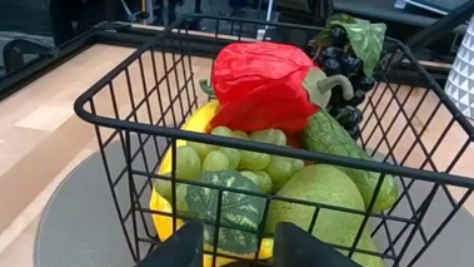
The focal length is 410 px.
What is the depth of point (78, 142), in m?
0.449
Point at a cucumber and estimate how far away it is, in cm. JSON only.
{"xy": [327, 138], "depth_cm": 32.4}
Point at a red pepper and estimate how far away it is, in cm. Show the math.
Position in the image: (259, 70)
Edges: (212, 86), (304, 88)
Apparent span = sqrt((304 - 212)^2 + (88 - 86)^2) = 92 px
Actual span: about 7.0 cm
Distance from the camera = focal length * actual span / apparent span = 410 * 7.0 / 92 = 31.2 cm
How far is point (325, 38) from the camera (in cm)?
39.7
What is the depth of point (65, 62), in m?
0.681
